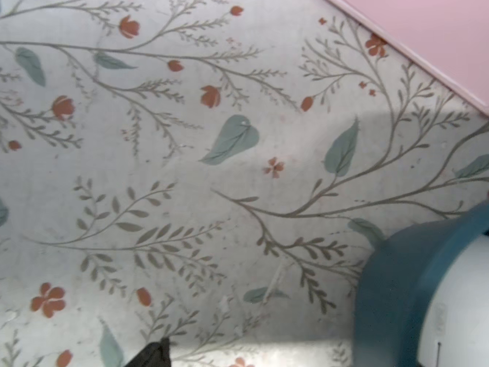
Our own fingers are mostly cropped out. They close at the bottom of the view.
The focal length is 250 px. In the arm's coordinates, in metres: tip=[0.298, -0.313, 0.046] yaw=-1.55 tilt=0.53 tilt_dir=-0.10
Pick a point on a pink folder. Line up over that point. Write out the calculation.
Pink folder: at (470, 38)
Going straight down, the gripper lands at: (263, 322)
Error right in the picture ≈ 0.115 m
Error up in the picture ≈ 0.144 m
Picture right, in the arm's axes = (cos(yaw), sin(yaw)) = (cos(-1.55), sin(-1.55)) = (0.021, -1.000)
Picture up, in the arm's axes = (-sin(yaw), cos(yaw)) = (1.000, 0.021)
Move = error right · picture right + error up · picture up = 0.115 · (0.021, -1.000) + 0.144 · (1.000, 0.021) = (0.146, -0.112) m
Target = tip + move = (0.298, -0.313) + (0.146, -0.112) = (0.444, -0.425) m
Length of the move = √(0.146² + (-0.112)²) = 0.184 m
Lined up already (within 0.02 m)? 0.184 ≥ 0.02, so no
